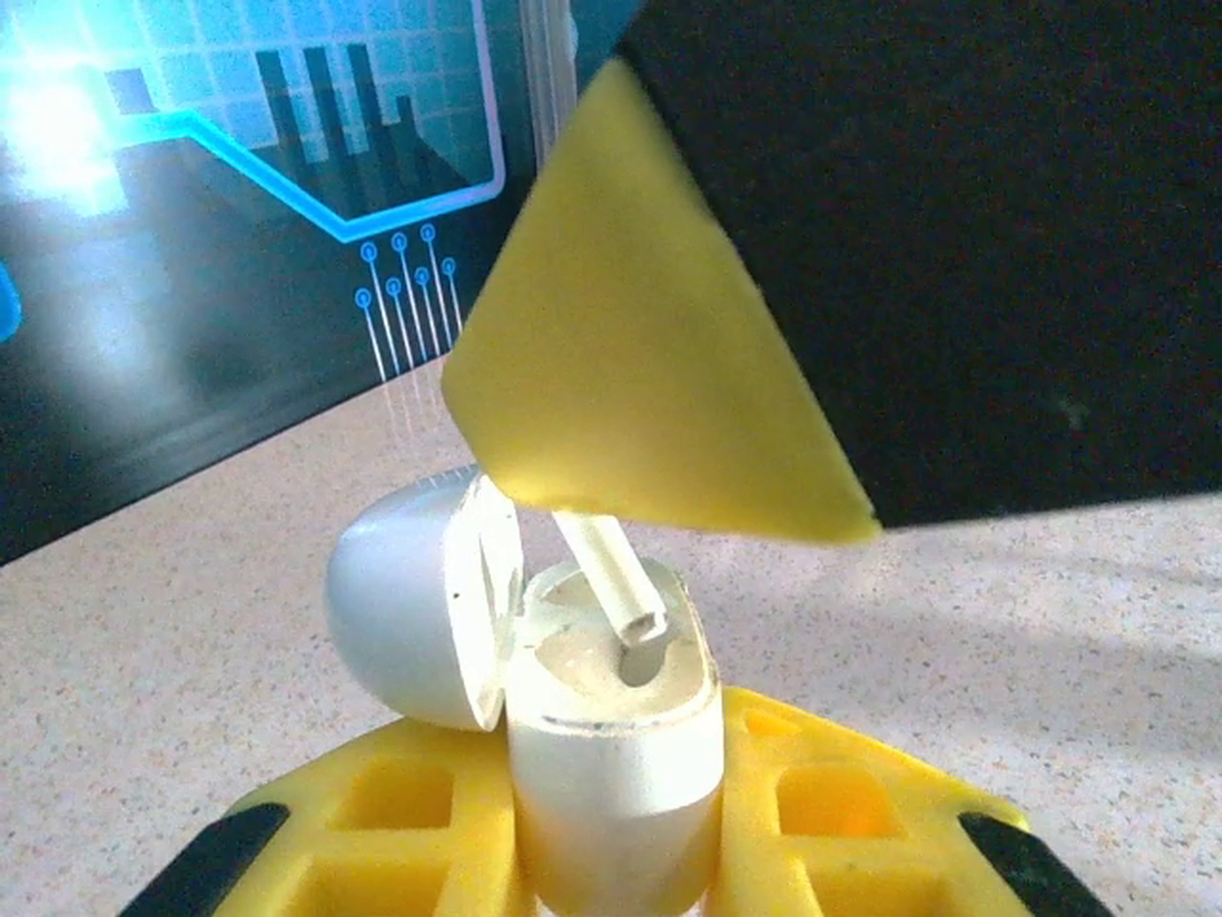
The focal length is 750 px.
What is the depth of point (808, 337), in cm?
4.6
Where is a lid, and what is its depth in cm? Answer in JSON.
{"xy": [426, 572], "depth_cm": 6.3}
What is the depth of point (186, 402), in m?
0.589
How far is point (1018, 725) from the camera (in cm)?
34.0
